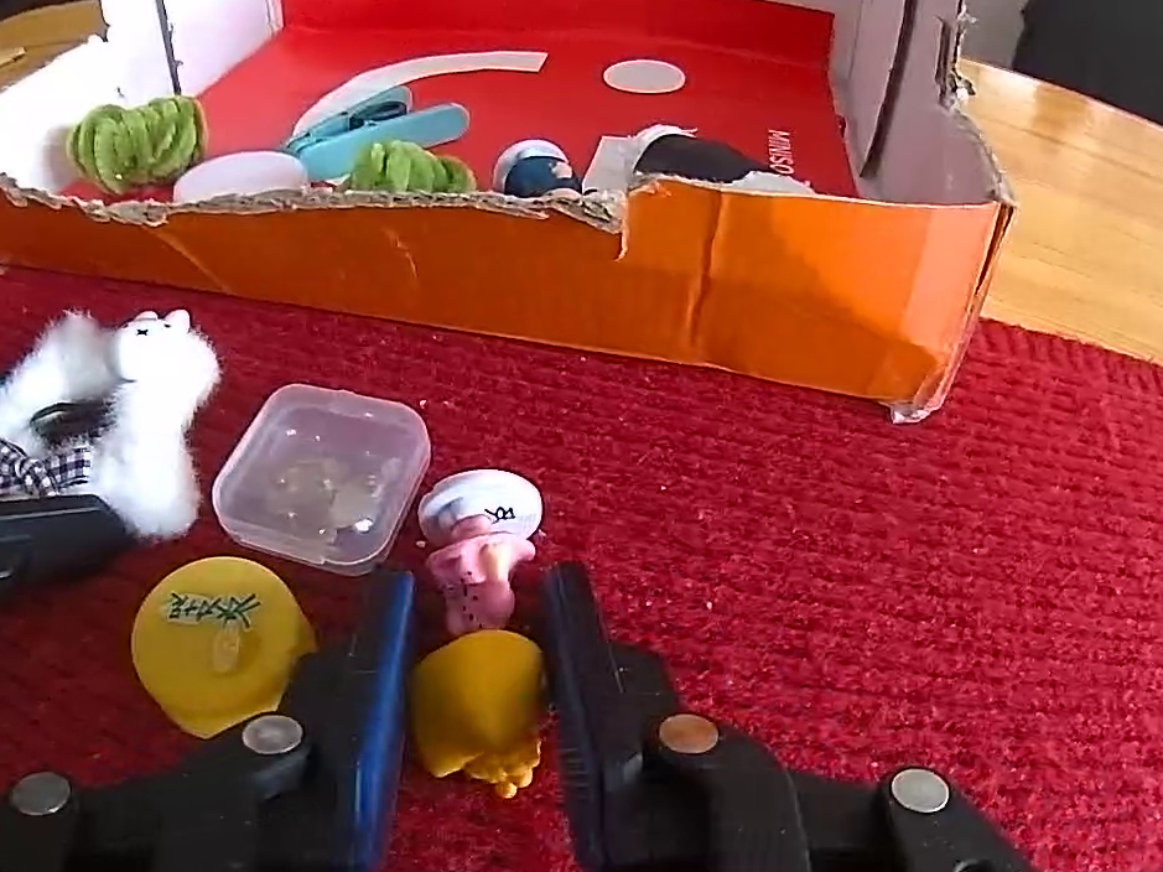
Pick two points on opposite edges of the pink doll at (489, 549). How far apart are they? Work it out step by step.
Actual span ≈ 1.7 cm
Edges: (427, 558), (532, 544)
Span in pixels = √((532 - 427)² + (558 - 544)²) = 106 px
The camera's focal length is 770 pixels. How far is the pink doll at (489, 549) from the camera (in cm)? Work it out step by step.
Distance = focal length · actual span / span in pixels = 770 · 1.7 / 106 = 12.3 cm
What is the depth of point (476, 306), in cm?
16.1
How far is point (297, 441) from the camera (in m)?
0.14
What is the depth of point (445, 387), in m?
0.16
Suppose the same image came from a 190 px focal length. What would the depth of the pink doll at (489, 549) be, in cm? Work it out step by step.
Distance = focal length · actual span / span in pixels = 190 · 1.7 / 106 = 3.0 cm
